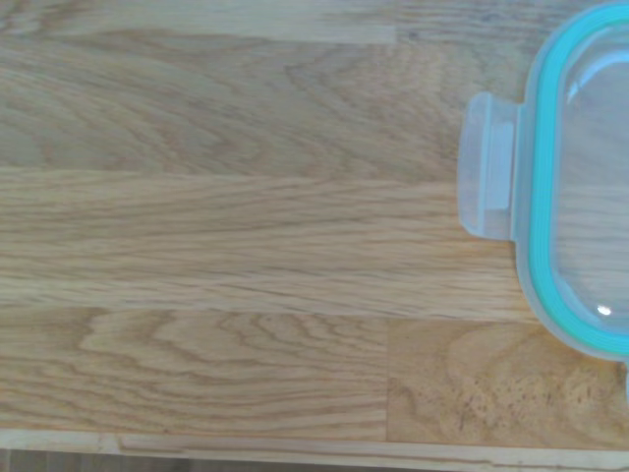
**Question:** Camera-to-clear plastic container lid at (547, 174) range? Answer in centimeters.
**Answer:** 20.6 cm.

